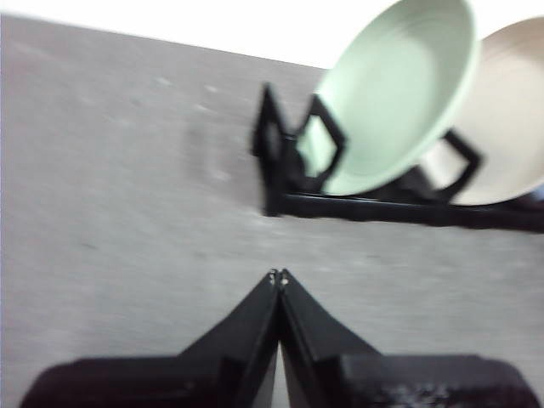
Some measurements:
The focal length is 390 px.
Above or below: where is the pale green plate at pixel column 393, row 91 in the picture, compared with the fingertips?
above
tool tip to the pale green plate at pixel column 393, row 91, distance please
29 cm
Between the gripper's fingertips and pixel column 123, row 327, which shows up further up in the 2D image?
the gripper's fingertips
